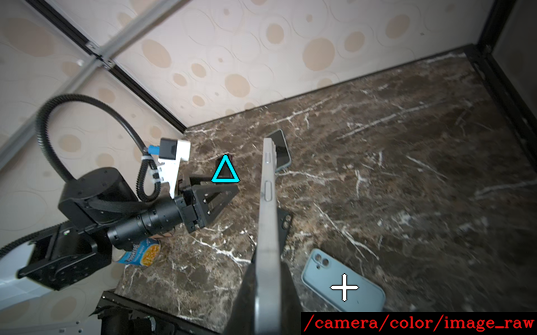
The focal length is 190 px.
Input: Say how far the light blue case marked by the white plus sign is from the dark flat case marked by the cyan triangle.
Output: Roughly 50 centimetres.
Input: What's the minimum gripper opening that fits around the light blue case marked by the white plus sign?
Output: Roughly 8 centimetres.
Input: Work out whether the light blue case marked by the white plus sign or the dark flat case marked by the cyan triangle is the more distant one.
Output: The dark flat case.
